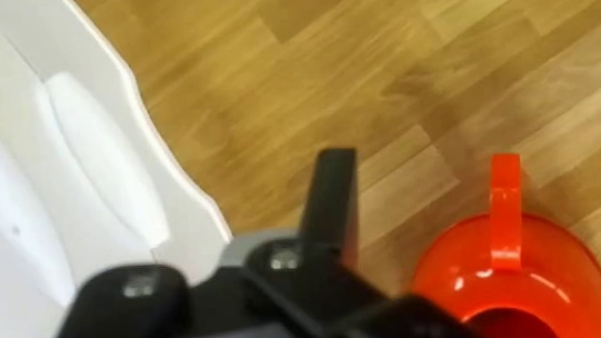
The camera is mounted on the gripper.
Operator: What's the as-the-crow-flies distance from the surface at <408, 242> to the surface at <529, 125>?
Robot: 10 centimeters.
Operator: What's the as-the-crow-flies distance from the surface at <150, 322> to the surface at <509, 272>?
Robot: 30 centimeters.
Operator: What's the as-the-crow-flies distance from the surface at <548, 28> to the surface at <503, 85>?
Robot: 4 centimeters.
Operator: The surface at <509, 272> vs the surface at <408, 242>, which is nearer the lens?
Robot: The surface at <509, 272>.
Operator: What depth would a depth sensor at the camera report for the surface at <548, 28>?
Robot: 43 centimeters.
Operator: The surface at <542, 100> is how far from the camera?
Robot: 44 centimeters.
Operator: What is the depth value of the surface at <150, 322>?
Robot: 11 centimeters.
